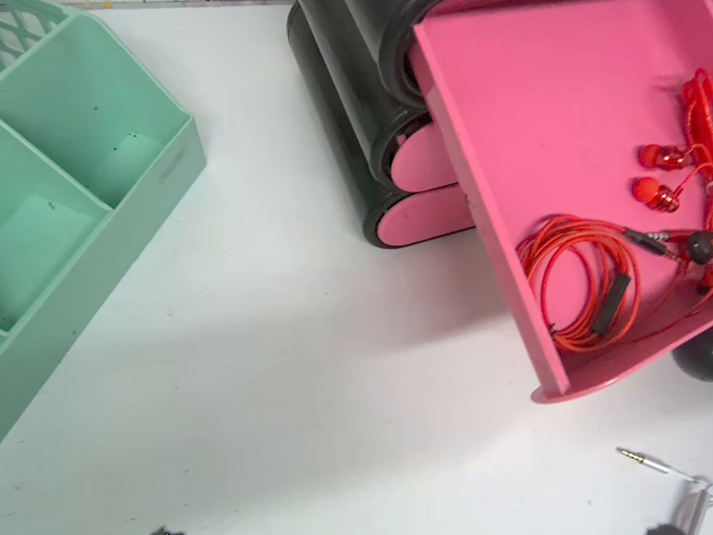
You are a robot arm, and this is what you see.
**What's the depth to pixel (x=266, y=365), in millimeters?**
That's 297 mm.

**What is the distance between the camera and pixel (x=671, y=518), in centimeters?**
25.8 cm.

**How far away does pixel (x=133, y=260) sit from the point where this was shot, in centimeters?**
32.6 cm.

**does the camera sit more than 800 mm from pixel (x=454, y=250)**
nope

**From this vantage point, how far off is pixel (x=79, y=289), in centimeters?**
Approximately 28.7 cm.

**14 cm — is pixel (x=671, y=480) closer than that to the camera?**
nope

